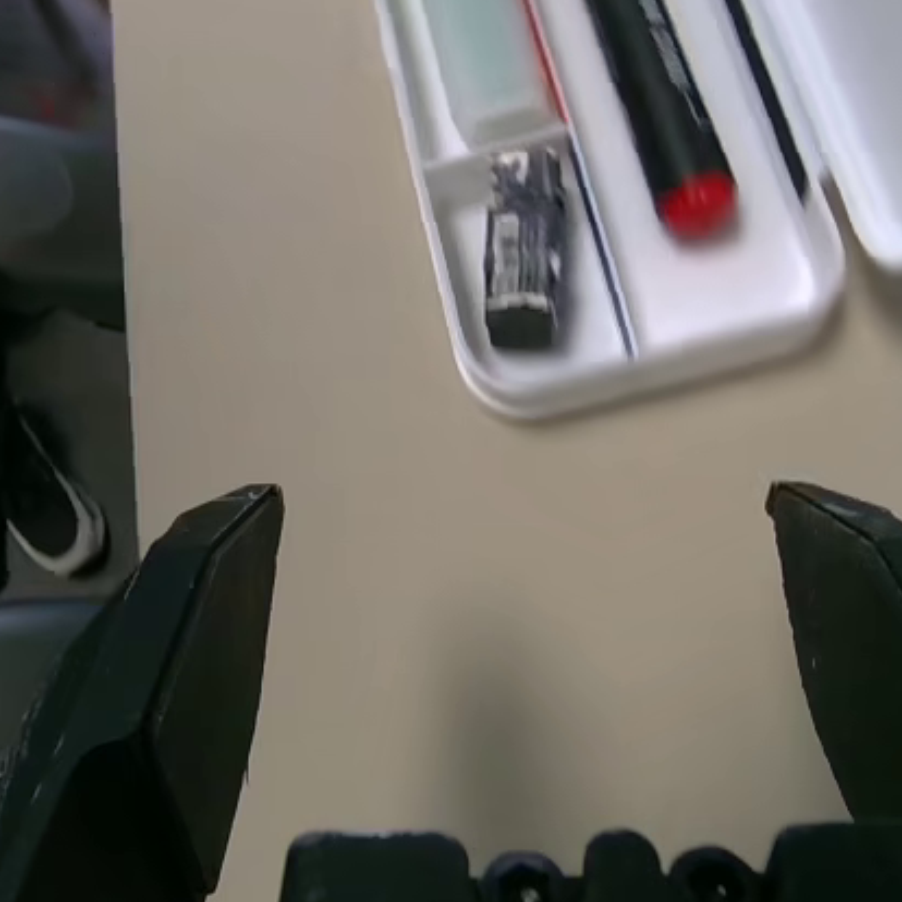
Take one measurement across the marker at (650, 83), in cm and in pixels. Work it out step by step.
Actual size ≈ 1.6 cm
Edges: (620, 95), (687, 70)
Size in the image = sqrt((687 - 620)^2 + (95 - 70)^2) = 72 px
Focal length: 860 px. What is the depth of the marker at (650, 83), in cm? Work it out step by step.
Distance = focal length * actual size / size in the image = 860 * 1.6 / 72 = 19.1 cm
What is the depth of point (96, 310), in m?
0.434
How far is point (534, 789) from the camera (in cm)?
17.1
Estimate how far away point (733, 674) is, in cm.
17.1
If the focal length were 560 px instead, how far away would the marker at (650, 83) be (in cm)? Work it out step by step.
Distance = focal length * actual size / size in the image = 560 * 1.6 / 72 = 12.4 cm
